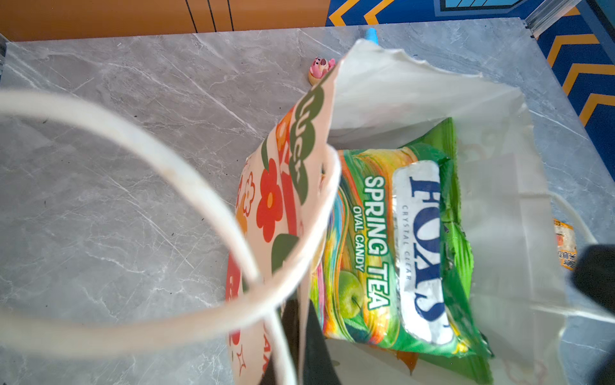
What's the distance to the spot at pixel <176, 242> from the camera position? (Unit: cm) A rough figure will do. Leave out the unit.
32
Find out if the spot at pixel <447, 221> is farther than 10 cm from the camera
Yes.
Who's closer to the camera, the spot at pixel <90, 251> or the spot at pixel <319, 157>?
spot at pixel <319, 157>
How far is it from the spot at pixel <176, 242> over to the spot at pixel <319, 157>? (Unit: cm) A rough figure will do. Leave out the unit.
32
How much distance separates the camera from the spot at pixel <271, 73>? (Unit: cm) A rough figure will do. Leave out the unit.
42
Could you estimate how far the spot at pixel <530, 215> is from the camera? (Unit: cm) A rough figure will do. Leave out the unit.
14
